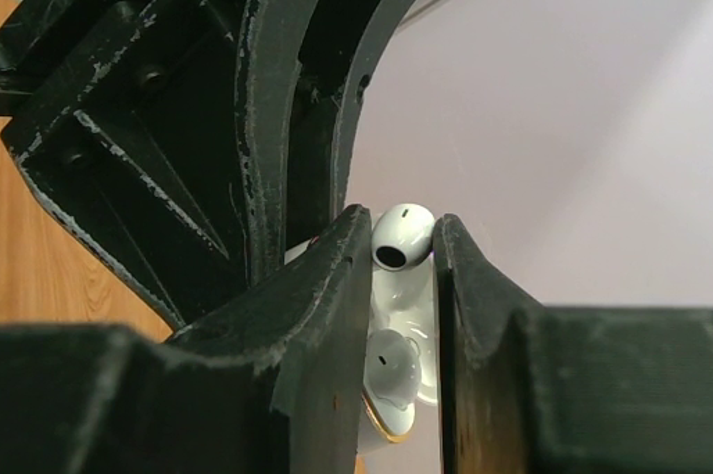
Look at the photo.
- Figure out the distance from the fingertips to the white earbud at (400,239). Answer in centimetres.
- 1.2 cm
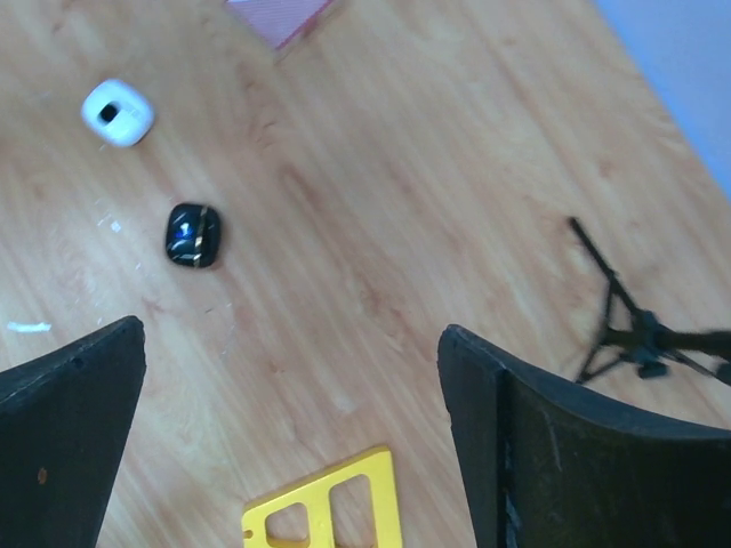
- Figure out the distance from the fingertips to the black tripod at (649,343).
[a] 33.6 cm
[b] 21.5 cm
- a
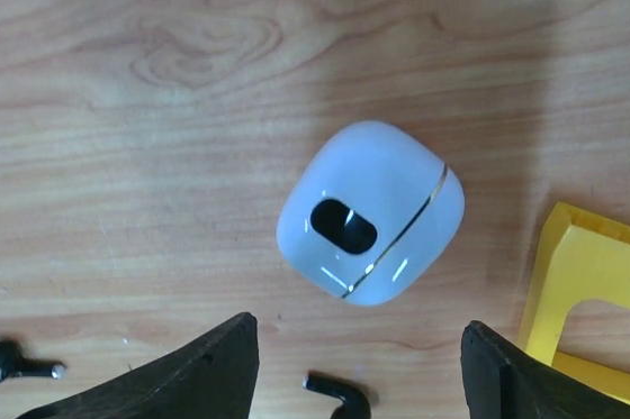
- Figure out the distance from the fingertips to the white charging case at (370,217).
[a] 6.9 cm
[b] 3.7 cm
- b
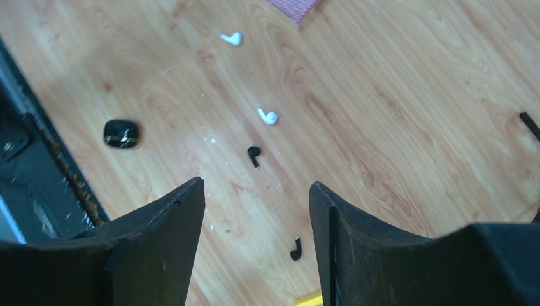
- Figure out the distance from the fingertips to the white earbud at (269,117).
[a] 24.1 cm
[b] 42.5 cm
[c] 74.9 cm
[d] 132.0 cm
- a
